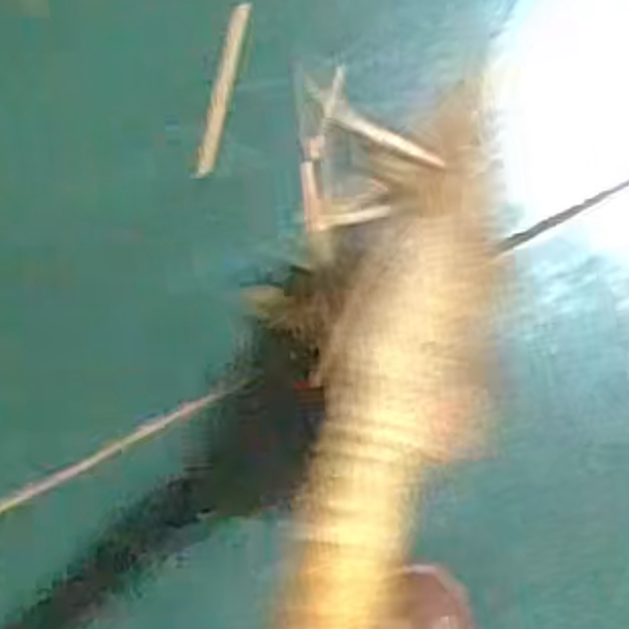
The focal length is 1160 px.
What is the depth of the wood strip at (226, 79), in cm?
98.3
